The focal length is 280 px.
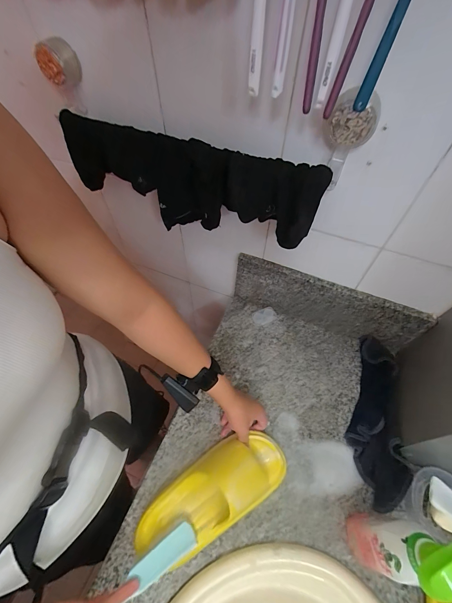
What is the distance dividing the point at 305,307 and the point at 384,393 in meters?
0.24

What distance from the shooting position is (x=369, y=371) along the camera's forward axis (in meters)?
0.63

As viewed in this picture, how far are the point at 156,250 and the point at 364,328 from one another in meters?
0.55

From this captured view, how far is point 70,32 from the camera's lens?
39.3cm

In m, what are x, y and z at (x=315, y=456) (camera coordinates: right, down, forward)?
(0.171, 0.297, 0.538)

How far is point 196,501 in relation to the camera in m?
0.47

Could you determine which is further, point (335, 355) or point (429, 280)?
point (335, 355)

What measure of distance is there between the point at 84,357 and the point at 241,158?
0.37 m

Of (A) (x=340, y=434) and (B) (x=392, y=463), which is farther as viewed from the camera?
(A) (x=340, y=434)

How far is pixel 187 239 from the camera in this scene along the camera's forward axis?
665 mm

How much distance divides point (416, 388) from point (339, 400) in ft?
0.48

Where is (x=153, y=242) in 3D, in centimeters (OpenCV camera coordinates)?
(-19.1, -15.4, 73.2)

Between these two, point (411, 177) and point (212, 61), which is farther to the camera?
point (411, 177)

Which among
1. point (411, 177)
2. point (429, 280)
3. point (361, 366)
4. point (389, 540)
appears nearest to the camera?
point (389, 540)

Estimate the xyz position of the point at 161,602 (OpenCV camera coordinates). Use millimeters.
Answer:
(-97, 453, 425)

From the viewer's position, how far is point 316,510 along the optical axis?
1.622 feet

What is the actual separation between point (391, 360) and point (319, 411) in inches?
7.80

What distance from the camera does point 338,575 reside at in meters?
0.44

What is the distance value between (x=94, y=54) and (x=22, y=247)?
1.178 feet

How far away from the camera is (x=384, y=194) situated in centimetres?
45.3

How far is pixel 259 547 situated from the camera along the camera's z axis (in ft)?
1.50

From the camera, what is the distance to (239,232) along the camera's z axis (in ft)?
1.86

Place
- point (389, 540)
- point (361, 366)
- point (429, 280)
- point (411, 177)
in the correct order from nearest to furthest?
point (389, 540) → point (411, 177) → point (429, 280) → point (361, 366)
